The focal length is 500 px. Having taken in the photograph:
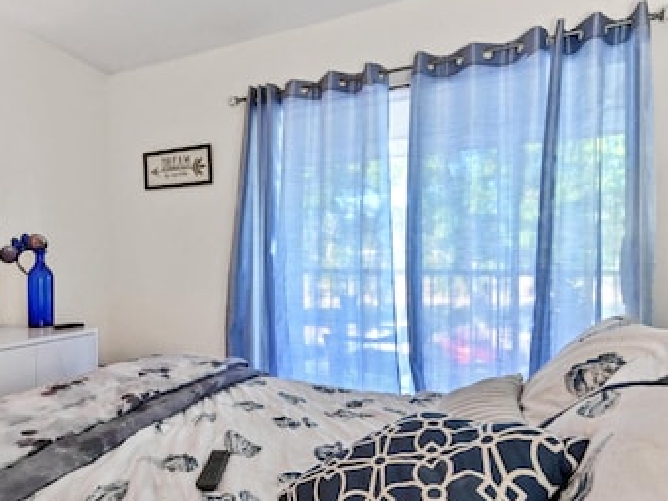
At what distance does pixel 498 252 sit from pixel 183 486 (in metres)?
1.87

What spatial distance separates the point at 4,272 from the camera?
2.52 meters

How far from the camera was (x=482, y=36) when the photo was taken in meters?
2.60

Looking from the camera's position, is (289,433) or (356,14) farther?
(356,14)

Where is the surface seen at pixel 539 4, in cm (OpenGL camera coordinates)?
(89, 111, -253)

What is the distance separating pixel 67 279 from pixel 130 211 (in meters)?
0.64

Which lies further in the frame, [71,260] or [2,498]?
[71,260]

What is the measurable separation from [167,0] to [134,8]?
0.20 meters

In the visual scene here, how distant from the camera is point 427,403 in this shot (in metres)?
1.72

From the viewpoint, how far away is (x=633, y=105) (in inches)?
91.7

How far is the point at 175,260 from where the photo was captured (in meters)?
3.16

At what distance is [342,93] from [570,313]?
1547mm

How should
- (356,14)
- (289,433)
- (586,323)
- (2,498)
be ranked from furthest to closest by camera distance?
(356,14) → (586,323) → (289,433) → (2,498)

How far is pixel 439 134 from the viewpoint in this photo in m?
2.59

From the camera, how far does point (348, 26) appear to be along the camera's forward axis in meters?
2.82

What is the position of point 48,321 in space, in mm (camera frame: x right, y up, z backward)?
(-1607, -397, -2523)

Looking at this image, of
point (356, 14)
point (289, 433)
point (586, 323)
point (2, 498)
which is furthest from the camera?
point (356, 14)

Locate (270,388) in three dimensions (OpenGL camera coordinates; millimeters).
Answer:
(-252, -517, -1819)

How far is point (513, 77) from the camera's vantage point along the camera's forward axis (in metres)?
2.51

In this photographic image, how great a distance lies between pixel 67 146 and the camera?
2995mm

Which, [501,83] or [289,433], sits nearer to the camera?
[289,433]

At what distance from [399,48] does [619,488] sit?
2432mm

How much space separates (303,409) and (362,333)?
1.10 meters
